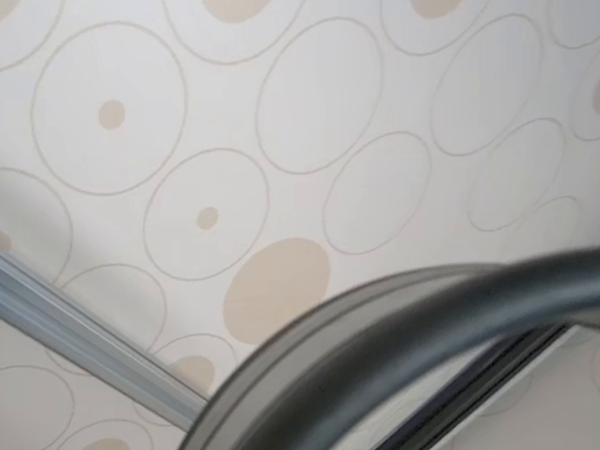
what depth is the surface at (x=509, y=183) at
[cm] Roughly 62.6 cm.
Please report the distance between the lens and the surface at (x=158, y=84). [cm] Roughly 38.3 cm.
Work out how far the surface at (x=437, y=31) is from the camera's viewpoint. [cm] Roughly 49.3 cm.
